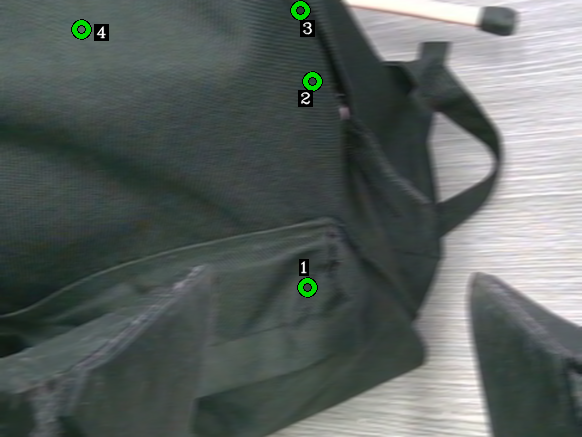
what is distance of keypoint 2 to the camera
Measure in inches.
7.0 inches
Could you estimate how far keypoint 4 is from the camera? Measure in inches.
6.3 inches
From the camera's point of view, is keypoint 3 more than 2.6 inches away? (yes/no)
Yes
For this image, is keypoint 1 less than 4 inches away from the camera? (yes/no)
No
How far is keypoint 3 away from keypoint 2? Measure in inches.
0.9 inches
